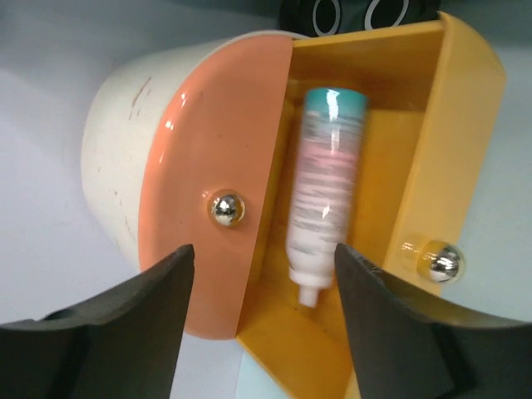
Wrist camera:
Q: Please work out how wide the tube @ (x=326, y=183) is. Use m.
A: Edge to edge, the tube @ (x=326, y=183) spans 0.044 m.
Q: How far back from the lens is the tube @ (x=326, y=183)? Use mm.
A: The distance from the camera to the tube @ (x=326, y=183) is 224 mm.
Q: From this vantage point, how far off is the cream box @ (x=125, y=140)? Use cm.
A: The cream box @ (x=125, y=140) sits 20.7 cm from the camera.
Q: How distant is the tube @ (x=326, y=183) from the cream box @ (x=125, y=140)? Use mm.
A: Taking depth into account, the cream box @ (x=125, y=140) and the tube @ (x=326, y=183) are 135 mm apart.
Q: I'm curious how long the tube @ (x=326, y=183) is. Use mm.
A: The actual length of the tube @ (x=326, y=183) is close to 163 mm.
